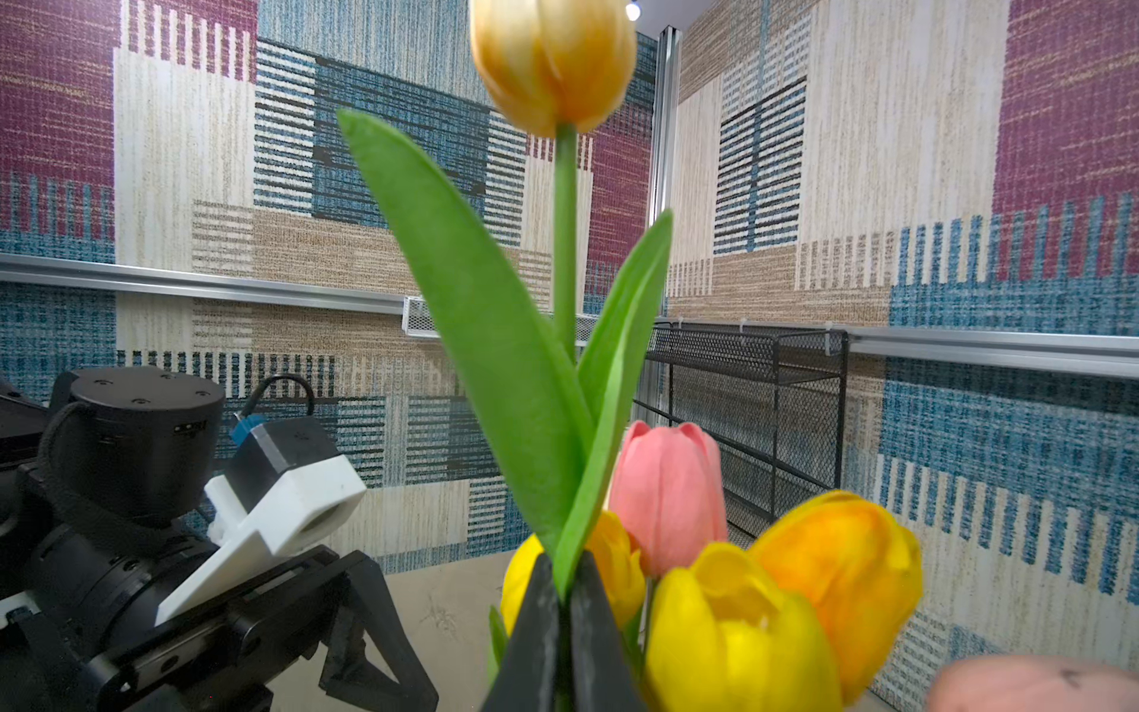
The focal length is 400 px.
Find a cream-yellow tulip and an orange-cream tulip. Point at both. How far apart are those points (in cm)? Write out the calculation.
Cream-yellow tulip: pixel (579, 78), depth ≈ 8.7 cm
Orange-cream tulip: pixel (836, 552), depth ≈ 8.3 cm
Difference in the image plane ≈ 10.8 cm
Depth difference = 8.7 − 8.3 = 0.4 cm
Straight-line distance = √(difference in the image plane² + depth difference²) = √(10.8² + 0.4²) = 10.8 cm
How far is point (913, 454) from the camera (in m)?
0.458
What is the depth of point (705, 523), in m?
0.111
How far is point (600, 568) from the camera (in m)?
0.091
